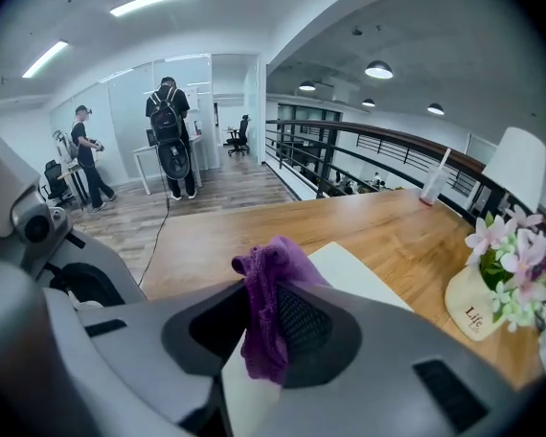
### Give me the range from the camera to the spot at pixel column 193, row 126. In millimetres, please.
2265 mm or so.

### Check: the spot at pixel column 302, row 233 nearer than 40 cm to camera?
Yes.

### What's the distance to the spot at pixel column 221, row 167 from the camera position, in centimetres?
Roughly 312.0 cm.

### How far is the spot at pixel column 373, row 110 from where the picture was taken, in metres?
It's 4.181 m away.

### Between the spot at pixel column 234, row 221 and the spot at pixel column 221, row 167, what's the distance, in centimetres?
Straight line: 325.8 cm.

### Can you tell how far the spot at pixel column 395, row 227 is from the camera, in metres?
0.296 m, roughly.

